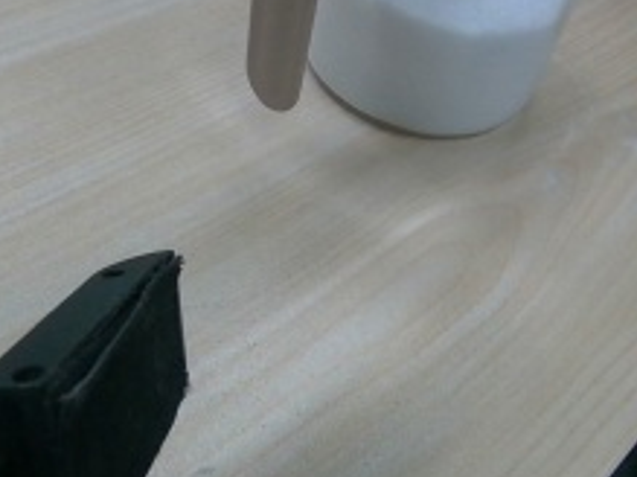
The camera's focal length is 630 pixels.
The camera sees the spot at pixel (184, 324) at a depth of 0.150 metres.
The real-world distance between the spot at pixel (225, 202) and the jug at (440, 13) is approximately 0.075 metres.
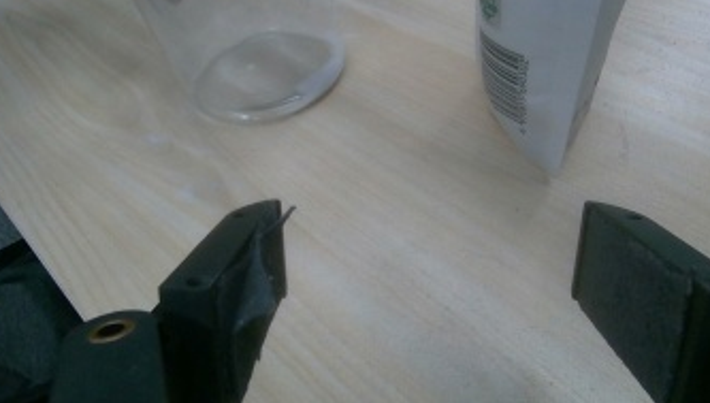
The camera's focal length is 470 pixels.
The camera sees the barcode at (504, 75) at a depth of 0.153 metres.
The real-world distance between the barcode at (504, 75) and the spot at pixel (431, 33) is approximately 0.098 metres.
